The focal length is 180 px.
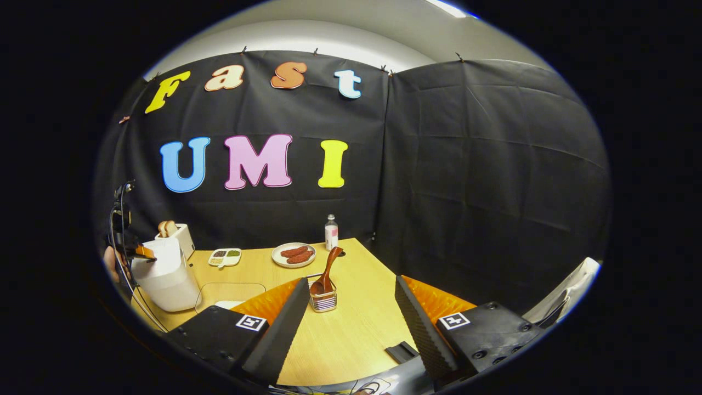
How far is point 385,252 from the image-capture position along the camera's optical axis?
1.131m

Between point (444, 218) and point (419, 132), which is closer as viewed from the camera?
point (444, 218)

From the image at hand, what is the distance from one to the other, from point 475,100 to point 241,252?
1415 mm

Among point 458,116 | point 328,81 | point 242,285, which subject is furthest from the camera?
point 328,81

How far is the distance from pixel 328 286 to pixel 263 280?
0.920 feet

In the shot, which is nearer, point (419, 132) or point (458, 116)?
point (458, 116)

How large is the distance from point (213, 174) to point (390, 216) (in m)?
1.069

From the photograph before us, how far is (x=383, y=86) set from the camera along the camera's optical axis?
1023 millimetres

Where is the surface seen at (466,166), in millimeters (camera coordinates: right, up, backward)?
(541, 188, -687)

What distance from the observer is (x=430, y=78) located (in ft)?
2.435

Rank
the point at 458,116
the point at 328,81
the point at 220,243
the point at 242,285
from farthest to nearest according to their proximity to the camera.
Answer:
the point at 328,81
the point at 220,243
the point at 458,116
the point at 242,285

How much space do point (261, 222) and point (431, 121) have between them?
1114mm

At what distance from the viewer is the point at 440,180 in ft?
2.654

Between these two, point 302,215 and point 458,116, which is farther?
point 302,215

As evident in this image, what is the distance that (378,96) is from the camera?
1.023m

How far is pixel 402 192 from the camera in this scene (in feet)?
3.329

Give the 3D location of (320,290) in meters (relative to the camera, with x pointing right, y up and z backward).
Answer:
(-0.085, -0.272, -0.416)

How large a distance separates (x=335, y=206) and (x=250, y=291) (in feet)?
2.337

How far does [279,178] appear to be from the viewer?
85.4cm

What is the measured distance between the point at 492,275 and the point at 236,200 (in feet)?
4.370

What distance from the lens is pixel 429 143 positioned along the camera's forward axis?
84.2 cm

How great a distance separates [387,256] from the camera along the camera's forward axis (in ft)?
3.666

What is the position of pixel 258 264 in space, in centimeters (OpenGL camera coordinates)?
(-39.4, -29.9, -61.8)
